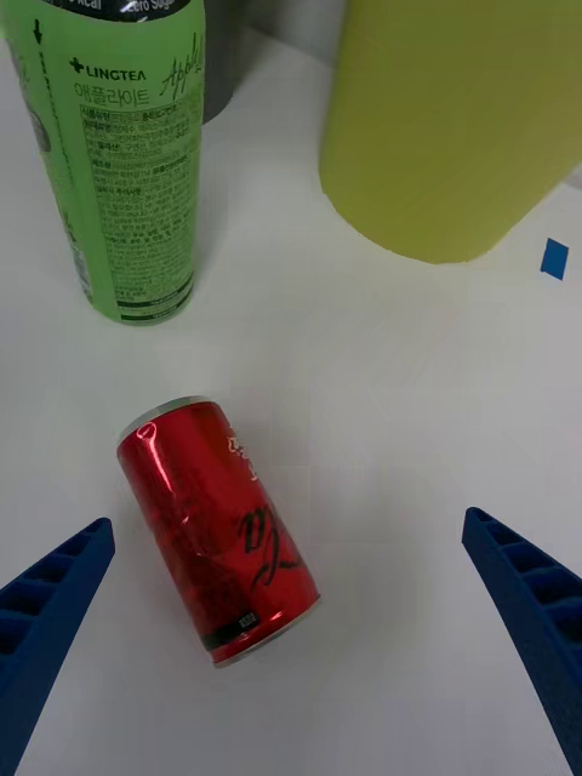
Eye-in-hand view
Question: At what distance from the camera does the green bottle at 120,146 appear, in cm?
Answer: 16.5 cm

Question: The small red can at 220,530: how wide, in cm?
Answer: 4.9 cm

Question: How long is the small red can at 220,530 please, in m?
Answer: 0.103 m

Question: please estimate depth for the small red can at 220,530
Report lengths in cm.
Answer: 18.9 cm

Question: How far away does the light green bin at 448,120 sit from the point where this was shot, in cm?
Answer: 24.4 cm

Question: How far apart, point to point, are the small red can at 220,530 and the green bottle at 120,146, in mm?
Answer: 147 mm

